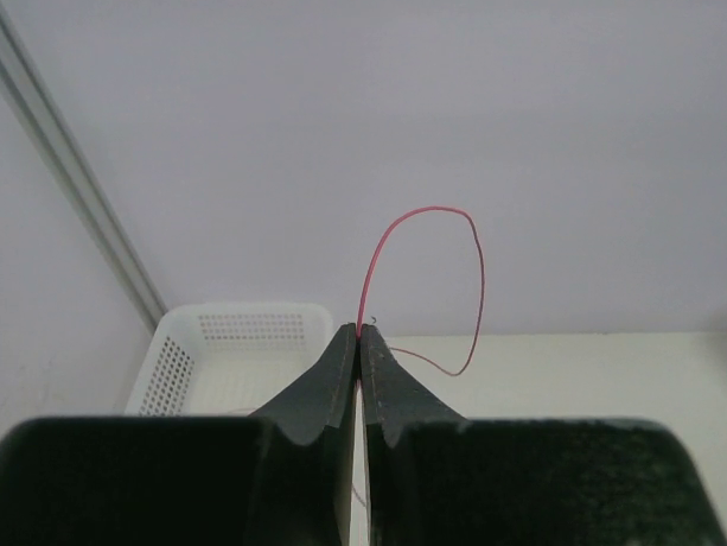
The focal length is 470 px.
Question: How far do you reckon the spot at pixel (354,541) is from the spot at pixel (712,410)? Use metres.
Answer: 0.814 m

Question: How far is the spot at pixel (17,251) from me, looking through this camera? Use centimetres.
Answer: 45.8 cm

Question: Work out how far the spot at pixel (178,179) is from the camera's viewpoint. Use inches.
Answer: 21.8 in

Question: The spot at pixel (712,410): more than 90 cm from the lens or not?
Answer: No

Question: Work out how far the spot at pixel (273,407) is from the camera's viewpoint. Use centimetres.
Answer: 8.3 cm

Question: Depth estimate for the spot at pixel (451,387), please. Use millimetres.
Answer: 735 mm

